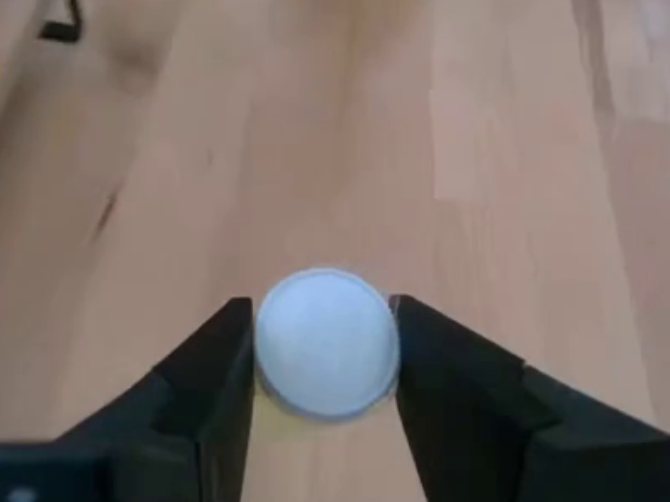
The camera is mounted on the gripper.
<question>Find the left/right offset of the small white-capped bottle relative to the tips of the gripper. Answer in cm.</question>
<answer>left by 0.3cm</answer>
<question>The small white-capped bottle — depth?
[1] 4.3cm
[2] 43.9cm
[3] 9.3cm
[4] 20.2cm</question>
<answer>3</answer>
